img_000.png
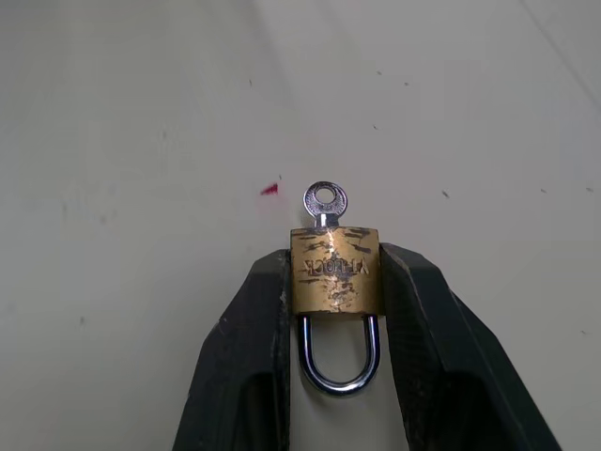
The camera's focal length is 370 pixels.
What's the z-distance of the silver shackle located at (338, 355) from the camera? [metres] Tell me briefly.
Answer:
It's about 0.102 metres away.
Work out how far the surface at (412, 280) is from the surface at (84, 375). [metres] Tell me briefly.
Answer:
Roughly 0.080 metres in a straight line.
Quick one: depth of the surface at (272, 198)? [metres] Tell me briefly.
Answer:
Roughly 0.123 metres from the viewpoint.
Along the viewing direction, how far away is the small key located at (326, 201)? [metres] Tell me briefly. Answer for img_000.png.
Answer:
Around 0.118 metres.
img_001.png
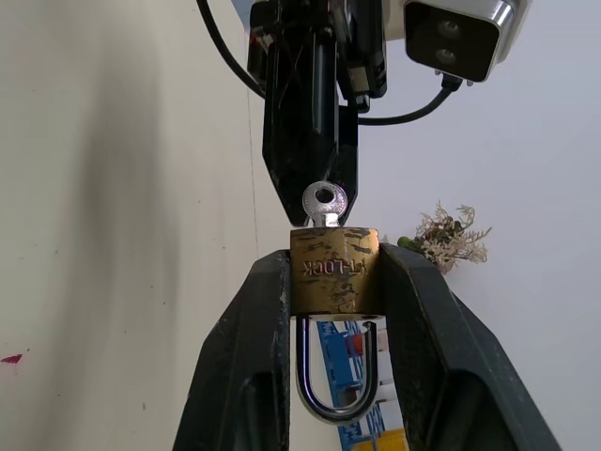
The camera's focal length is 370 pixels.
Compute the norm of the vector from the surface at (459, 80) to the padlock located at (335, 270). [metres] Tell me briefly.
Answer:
Looks like 0.136 metres.
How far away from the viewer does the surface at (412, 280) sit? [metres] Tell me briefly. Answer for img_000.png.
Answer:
The depth is 0.075 metres.
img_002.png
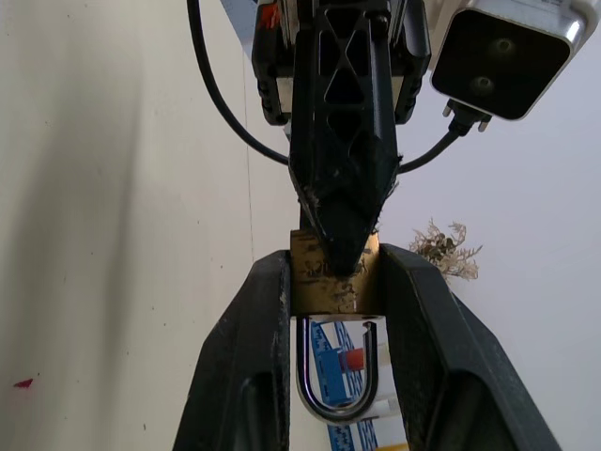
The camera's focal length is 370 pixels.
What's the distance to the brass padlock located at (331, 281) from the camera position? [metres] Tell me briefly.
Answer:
Somewhere near 0.090 metres.
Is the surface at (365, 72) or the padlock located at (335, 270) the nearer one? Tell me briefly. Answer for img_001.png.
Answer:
The padlock located at (335, 270) is closer.
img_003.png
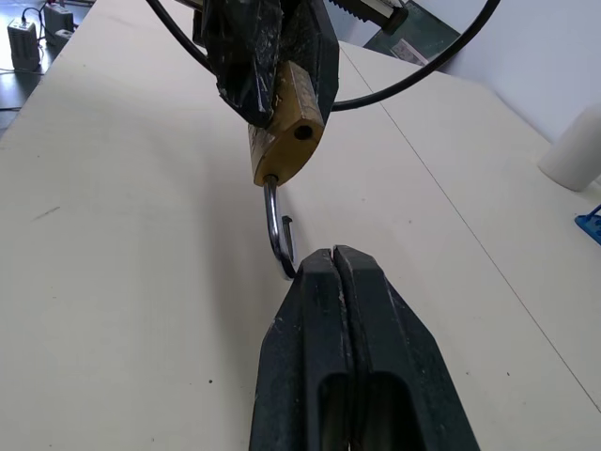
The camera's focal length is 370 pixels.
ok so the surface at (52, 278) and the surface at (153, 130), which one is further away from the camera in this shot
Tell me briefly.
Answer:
The surface at (153, 130) is more distant.
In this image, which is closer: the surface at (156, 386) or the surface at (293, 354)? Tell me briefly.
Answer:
The surface at (293, 354) is closest.
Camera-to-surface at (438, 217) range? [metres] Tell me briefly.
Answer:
Around 0.360 metres.
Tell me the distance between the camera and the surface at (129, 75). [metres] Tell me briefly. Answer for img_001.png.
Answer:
Around 0.257 metres.
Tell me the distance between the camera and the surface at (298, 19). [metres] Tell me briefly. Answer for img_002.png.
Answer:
Roughly 0.106 metres.
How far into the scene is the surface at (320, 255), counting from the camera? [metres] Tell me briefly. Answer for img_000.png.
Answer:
The camera is 0.093 metres from the surface at (320, 255).
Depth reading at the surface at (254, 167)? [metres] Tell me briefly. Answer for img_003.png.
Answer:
0.105 metres.
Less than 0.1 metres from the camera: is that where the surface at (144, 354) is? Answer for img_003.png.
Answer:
No.
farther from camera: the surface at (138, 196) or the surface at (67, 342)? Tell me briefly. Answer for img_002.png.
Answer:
The surface at (138, 196).
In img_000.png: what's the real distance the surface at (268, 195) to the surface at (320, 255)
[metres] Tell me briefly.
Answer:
Around 0.038 metres, point to point.
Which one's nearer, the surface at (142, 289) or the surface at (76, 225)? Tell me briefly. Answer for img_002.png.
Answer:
The surface at (76, 225) is nearer the lens.
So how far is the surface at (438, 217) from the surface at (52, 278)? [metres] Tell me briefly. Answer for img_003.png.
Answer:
I get 0.319 metres.
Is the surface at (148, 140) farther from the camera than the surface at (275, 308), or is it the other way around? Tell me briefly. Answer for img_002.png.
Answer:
The surface at (148, 140) is further.
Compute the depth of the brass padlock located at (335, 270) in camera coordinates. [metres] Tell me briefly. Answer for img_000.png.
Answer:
Somewhere near 0.091 metres.
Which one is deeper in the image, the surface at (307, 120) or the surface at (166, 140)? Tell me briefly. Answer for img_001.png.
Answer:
The surface at (166, 140) is farther.
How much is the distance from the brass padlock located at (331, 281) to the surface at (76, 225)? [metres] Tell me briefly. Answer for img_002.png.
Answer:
Straight line: 0.151 metres.
